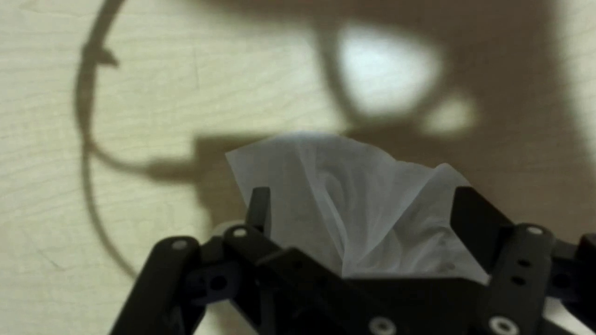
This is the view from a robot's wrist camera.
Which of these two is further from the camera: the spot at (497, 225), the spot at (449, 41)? spot at (449, 41)
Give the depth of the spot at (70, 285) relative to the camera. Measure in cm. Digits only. 21.9
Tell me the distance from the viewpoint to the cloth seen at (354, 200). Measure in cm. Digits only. 19.1
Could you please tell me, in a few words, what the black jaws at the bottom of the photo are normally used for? Gripping and holding objects
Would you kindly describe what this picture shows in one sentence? A black robotic gripper is positioned over a crumpled, thin white cloth or tissue on a light wood-grain surface, with shadows of the equipment and a cable falling across it.
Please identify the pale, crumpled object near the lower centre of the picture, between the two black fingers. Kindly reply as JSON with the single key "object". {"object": "thin white cloth or tissue"}
